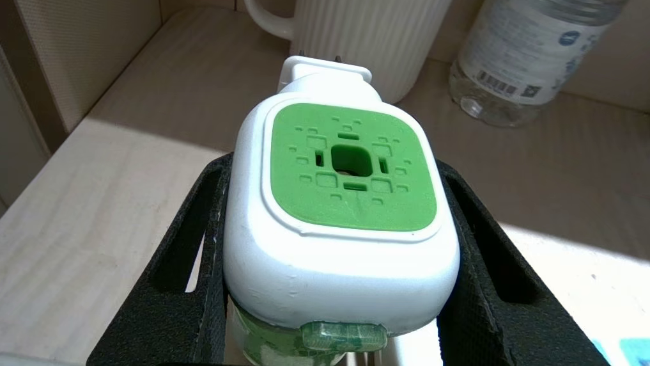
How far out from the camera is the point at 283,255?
0.249ft

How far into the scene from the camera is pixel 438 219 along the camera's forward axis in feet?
0.283

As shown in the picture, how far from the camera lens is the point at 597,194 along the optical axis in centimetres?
29.9

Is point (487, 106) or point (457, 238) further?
point (487, 106)

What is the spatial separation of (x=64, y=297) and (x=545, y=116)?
1.170ft

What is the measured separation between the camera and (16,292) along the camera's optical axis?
166 mm

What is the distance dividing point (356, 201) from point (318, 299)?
0.021 m

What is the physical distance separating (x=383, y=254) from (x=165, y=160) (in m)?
0.186

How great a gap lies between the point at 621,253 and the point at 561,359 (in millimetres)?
240

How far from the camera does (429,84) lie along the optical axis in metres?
0.337

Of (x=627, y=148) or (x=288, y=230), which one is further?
(x=627, y=148)

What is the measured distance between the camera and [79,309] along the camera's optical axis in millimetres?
168

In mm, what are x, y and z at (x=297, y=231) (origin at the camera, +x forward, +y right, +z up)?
(77, -5, -9)

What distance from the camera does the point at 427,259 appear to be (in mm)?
82

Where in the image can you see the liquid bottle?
(294, 347)

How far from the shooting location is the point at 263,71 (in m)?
0.305

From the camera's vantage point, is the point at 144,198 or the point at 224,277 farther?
the point at 144,198

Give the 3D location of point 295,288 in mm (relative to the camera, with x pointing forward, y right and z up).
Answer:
(76, -6, -19)
